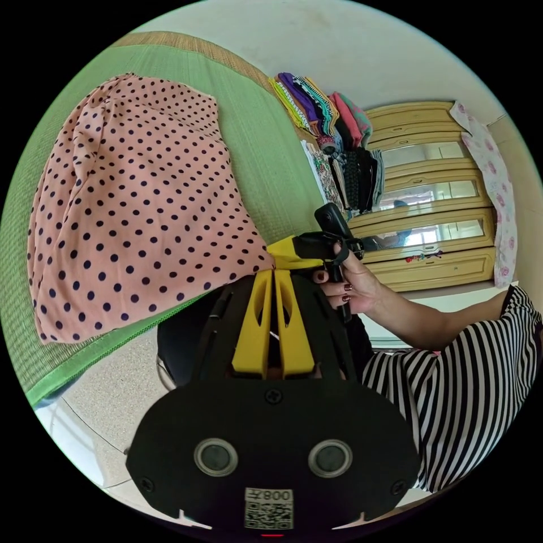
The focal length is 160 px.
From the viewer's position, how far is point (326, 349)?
0.068 m

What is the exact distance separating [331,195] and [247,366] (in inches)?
32.34

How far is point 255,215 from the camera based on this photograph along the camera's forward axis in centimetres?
31.3

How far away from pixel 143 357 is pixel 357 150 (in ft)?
6.057

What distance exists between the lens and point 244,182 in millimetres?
293

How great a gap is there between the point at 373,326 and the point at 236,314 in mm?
2358

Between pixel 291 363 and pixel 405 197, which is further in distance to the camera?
pixel 405 197

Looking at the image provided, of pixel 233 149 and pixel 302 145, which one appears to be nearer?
pixel 233 149

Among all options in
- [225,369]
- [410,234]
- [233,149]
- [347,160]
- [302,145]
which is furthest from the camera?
[410,234]

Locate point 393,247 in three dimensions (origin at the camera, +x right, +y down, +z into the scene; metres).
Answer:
(1.364, -0.341, 1.502)

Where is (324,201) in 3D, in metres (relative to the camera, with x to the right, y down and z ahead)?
(0.243, -0.366, 0.700)

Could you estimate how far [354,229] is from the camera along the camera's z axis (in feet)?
5.703

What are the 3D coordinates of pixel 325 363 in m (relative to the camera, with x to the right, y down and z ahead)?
(0.023, 0.038, 0.063)

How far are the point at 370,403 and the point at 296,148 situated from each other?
2.643ft

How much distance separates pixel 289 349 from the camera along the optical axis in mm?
70

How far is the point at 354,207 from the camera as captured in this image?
3.459 ft

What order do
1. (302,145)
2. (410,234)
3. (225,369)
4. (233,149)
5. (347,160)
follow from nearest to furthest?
(225,369) → (233,149) → (302,145) → (347,160) → (410,234)

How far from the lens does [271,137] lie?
0.404 m

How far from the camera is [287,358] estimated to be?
0.216ft

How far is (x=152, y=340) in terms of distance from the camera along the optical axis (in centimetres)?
61.6

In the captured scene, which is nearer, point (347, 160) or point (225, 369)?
point (225, 369)

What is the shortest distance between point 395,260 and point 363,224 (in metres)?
0.561

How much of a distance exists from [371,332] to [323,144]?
2300mm
